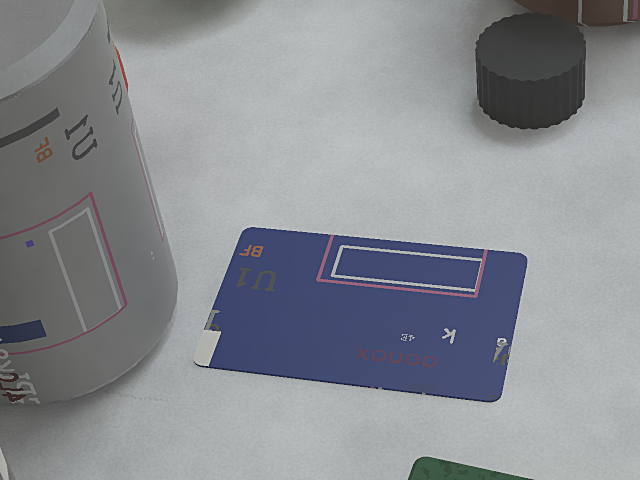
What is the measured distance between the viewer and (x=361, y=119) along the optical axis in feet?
1.493

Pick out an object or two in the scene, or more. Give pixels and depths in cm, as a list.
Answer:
- cap (530, 70): 43.2 cm

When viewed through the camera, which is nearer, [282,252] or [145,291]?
[145,291]

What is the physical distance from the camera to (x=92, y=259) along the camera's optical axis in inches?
13.99

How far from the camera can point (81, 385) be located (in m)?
0.380

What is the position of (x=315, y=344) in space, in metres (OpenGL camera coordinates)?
(-0.001, -0.029, -0.390)

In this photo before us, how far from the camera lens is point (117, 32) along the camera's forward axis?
0.503m

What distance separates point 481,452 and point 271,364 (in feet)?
0.210

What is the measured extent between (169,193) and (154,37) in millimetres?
82

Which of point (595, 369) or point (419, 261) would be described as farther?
point (419, 261)

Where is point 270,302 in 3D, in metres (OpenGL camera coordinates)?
(-0.014, -0.018, -0.403)

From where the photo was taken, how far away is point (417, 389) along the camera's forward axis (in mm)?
375

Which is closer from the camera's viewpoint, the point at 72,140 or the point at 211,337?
the point at 72,140

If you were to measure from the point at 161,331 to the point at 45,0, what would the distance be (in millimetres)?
105

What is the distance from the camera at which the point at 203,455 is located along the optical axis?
36.9cm

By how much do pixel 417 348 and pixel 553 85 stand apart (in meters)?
0.100

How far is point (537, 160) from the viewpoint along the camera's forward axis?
1.418ft

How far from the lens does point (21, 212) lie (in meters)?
0.334
